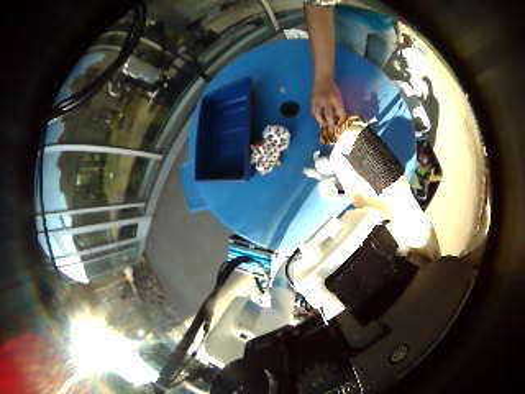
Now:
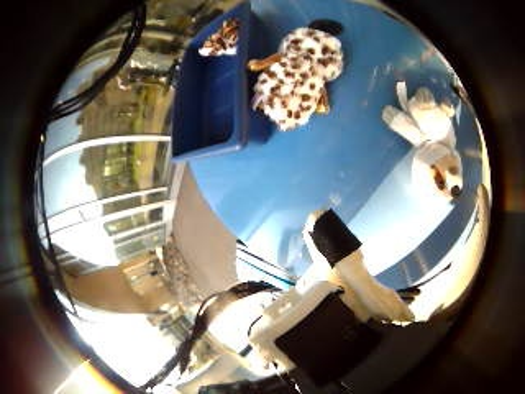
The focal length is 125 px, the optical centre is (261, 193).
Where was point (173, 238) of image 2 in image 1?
[145, 258]
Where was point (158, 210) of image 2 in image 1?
[132, 227]
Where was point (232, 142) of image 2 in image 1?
[243, 178]
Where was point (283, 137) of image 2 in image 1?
[260, 174]
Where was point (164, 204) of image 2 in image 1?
[139, 220]
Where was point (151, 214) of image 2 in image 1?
[123, 231]
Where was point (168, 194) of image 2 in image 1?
[144, 210]
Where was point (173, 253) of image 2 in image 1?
[145, 274]
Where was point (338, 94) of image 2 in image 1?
[286, 155]
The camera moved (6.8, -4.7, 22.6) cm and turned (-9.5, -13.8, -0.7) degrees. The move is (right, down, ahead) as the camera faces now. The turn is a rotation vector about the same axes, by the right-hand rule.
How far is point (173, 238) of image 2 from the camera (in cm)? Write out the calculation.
Match in image 1: (145, 258)
Lens distortion: too large to triangulate
Estimated depth ≈ 326.5 cm
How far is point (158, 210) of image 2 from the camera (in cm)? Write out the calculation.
Match in image 1: (132, 227)
Lens distortion: too large to triangulate
Estimated depth ≈ 225.3 cm
